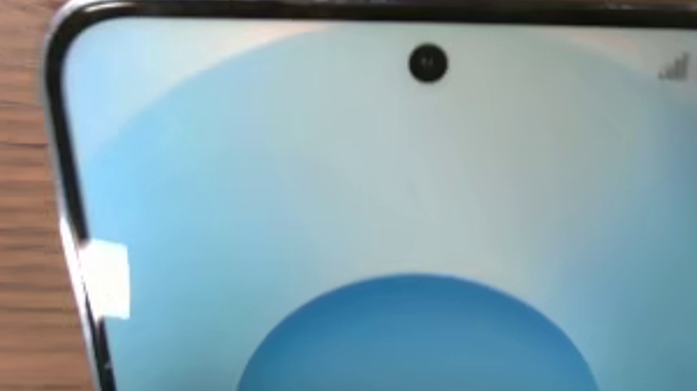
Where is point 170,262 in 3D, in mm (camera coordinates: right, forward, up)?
(-18, 79, -7)

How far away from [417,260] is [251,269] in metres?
0.017

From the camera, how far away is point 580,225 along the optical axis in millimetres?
75

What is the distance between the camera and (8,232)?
0.100 metres

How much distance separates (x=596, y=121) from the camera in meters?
0.073

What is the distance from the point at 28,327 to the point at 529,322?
0.218 feet

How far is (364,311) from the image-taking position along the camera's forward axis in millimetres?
78

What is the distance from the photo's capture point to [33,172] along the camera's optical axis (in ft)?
0.321

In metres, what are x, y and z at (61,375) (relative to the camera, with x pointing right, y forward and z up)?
(-0.039, 0.104, -0.025)

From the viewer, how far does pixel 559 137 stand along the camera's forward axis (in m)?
0.073

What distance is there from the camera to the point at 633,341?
77mm

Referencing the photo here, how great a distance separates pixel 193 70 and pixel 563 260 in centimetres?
4.1

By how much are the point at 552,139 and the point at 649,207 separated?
0.49 inches

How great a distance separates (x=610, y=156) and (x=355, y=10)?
29 mm

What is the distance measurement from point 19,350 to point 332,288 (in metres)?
0.051

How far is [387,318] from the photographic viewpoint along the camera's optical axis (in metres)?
0.078

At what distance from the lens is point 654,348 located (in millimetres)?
77

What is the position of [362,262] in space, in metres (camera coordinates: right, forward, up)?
(0.002, 0.077, -0.007)
